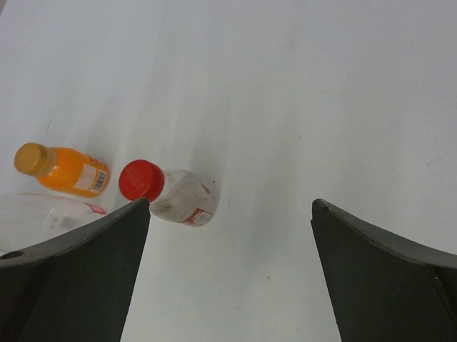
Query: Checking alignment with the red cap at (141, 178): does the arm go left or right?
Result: left
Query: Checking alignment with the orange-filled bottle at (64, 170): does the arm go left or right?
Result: left
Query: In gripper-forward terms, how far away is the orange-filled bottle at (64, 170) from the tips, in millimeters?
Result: 147
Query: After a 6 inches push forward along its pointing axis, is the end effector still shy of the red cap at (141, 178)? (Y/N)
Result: N
